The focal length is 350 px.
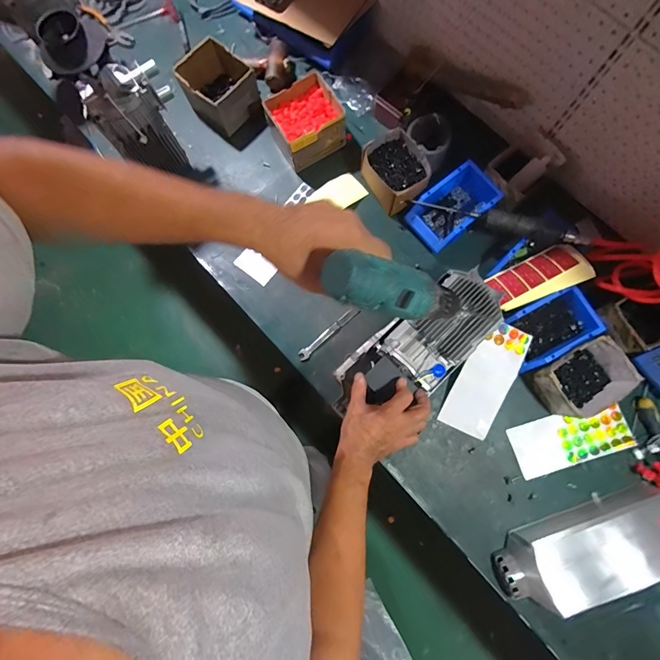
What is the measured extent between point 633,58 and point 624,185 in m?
0.235

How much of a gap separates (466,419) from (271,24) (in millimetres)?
1094

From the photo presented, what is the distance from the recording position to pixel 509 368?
725 mm

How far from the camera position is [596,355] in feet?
2.393

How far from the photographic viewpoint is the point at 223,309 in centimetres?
154.1

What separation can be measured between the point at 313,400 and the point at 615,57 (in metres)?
1.236

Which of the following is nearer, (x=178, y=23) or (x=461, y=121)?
(x=461, y=121)

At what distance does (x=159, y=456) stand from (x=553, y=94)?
3.019 feet

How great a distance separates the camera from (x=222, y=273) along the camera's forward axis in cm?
83.0

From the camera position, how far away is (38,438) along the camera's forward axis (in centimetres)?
18.3

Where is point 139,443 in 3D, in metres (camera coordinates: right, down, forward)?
(-0.121, 0.072, 0.220)

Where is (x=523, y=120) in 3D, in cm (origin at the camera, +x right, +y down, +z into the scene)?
(43.1, -46.6, 77.3)

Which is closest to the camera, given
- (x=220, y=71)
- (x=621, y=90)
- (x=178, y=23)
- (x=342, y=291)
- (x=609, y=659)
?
(x=342, y=291)

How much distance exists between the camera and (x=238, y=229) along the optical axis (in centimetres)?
31.0

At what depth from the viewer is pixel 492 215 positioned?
2.381 feet

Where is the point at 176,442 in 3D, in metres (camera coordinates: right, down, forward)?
(-0.108, 0.079, 0.244)

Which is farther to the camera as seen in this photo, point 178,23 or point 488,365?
point 178,23

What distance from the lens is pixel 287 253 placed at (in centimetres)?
32.3

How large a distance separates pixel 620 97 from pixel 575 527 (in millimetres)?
786

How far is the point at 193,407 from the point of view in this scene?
282 mm

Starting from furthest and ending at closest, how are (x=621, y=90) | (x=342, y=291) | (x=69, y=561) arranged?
1. (x=621, y=90)
2. (x=342, y=291)
3. (x=69, y=561)

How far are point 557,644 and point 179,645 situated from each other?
84.3 cm

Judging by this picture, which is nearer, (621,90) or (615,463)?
(621,90)
